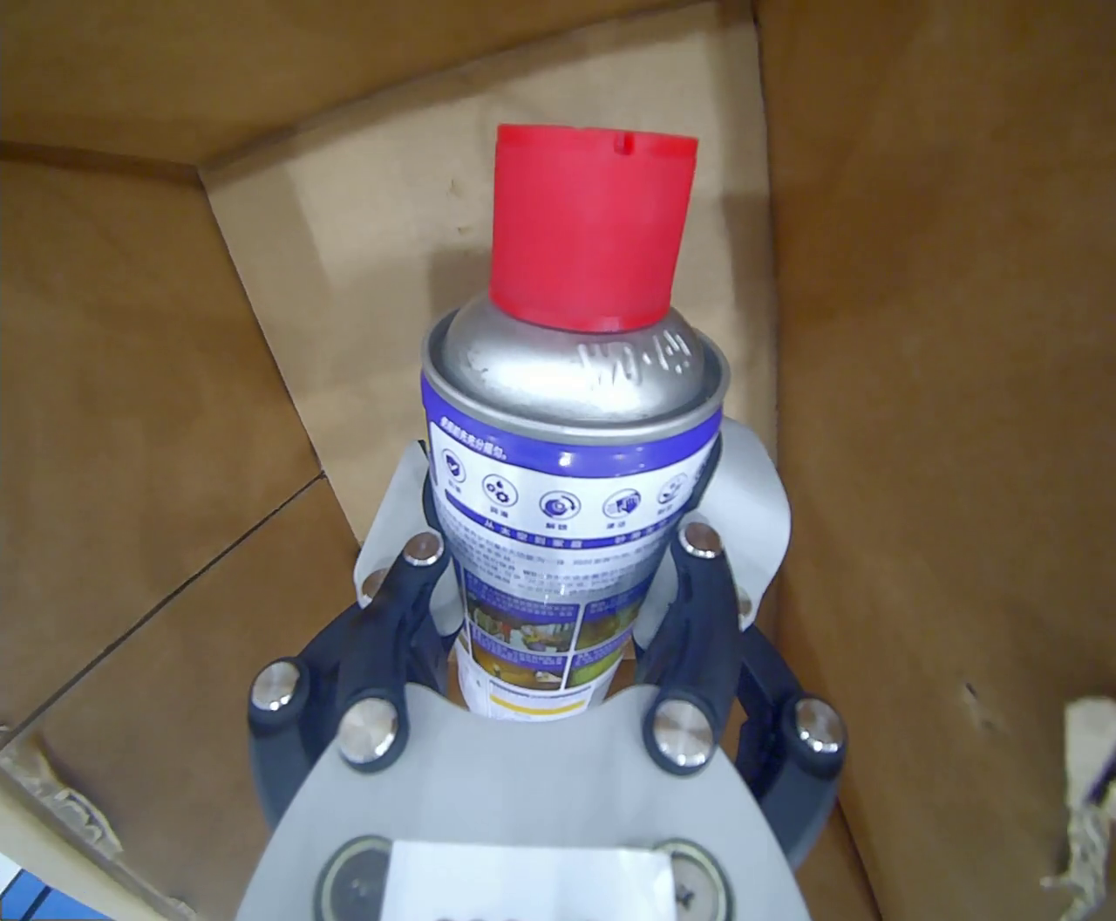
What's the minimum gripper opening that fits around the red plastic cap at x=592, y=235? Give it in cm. 3 centimeters.
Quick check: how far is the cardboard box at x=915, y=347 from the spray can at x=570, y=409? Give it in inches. 3 inches.
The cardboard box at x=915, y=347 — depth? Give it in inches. 3 inches.
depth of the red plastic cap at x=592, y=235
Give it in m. 0.06 meters.
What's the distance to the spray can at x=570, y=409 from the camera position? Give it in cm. 7 centimeters.
